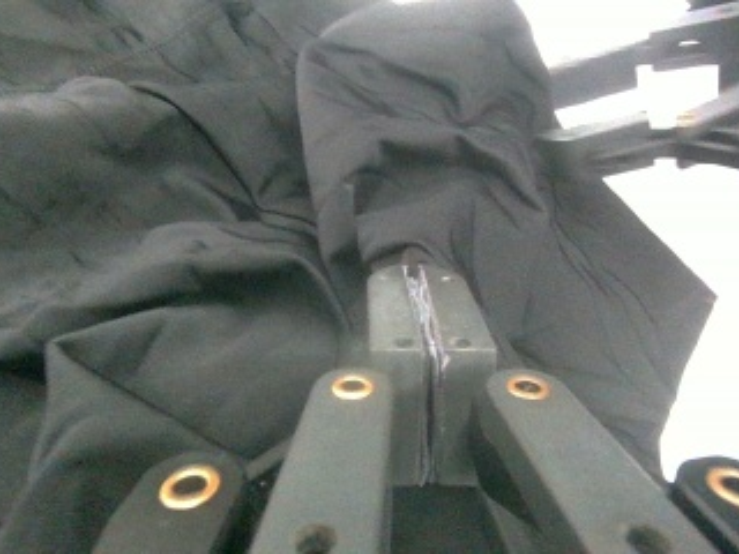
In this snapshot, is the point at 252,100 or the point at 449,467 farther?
the point at 252,100

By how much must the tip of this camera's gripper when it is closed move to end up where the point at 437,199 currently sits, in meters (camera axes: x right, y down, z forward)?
(0.013, -0.032, 0.045)

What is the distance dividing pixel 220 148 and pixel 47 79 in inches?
2.64

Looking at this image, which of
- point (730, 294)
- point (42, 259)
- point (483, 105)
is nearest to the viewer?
point (42, 259)

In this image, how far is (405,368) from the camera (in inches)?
3.19

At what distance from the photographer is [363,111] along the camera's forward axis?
162mm

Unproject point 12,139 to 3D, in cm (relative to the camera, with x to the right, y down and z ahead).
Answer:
(-11.5, -4.4, 15.9)

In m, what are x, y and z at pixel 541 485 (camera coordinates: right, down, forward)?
(0.019, 0.023, 0.055)

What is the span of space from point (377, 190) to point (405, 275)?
0.049 meters

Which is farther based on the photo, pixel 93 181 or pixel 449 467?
pixel 93 181

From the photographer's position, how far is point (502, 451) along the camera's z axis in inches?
2.60

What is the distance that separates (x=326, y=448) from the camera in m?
0.060

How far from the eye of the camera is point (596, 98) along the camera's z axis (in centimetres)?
21.1

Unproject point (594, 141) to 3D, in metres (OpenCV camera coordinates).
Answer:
(0.081, -0.048, 0.180)

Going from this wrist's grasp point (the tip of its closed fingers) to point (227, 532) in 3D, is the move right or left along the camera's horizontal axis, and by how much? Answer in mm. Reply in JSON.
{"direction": "left", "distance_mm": 22}

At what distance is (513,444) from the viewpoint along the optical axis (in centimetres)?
6.2

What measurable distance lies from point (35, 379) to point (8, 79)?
4.51 inches

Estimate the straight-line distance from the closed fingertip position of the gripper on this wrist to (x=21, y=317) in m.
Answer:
0.104

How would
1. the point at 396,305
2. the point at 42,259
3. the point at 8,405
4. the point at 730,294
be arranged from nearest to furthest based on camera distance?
the point at 396,305
the point at 8,405
the point at 42,259
the point at 730,294

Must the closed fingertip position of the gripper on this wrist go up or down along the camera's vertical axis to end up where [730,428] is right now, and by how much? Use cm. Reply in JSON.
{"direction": "down", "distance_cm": 5.2}

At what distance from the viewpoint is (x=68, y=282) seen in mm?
141

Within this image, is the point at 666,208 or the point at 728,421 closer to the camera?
the point at 728,421

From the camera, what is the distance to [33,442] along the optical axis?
11.9 cm

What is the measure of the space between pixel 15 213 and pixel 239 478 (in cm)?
13.6

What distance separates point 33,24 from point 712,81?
0.268 meters

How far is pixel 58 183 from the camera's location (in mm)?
156
